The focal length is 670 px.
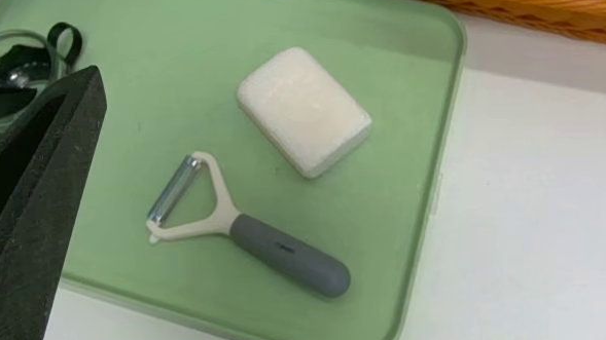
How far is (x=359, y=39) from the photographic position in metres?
0.50

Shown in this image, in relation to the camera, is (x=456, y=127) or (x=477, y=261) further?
(x=456, y=127)

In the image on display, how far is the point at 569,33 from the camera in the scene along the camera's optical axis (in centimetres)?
48.0

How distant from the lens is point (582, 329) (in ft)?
1.36

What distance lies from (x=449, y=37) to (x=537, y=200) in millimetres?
136

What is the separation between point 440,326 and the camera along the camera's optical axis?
42.3cm

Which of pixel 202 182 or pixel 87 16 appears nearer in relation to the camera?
pixel 202 182

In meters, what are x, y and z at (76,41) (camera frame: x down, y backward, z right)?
(-0.102, -0.520, -0.179)

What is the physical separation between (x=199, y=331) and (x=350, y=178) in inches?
5.59

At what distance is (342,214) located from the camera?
0.45 metres

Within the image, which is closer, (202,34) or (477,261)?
(477,261)

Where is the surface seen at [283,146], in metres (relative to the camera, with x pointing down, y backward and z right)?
(-0.017, -0.455, -0.013)

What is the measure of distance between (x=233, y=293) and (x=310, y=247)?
60mm

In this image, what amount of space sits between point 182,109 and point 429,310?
22.7 centimetres

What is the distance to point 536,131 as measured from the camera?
1.519 ft

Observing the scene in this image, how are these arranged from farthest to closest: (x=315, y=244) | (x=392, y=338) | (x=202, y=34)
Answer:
(x=202, y=34), (x=315, y=244), (x=392, y=338)

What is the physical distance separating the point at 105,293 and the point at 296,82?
19.1 cm

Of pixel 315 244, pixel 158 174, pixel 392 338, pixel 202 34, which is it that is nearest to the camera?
pixel 392 338

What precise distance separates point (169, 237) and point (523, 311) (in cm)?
23.4

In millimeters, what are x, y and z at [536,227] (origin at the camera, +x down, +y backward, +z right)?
(37, -439, 152)

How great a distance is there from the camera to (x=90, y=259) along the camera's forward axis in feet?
1.52

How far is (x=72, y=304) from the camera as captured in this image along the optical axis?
1.496ft

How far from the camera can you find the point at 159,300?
448 mm
